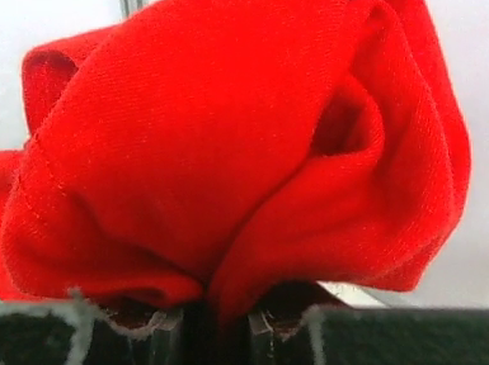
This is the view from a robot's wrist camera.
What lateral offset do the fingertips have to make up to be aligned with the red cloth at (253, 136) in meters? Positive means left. -0.007
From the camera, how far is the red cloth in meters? 0.086
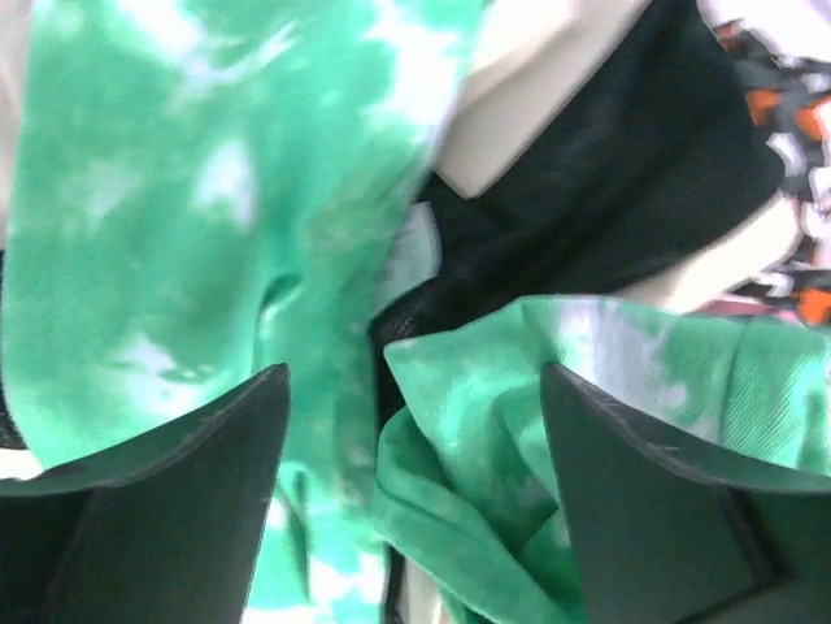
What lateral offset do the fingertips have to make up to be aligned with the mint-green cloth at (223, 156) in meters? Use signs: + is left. 0.071
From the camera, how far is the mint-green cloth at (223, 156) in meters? 0.188
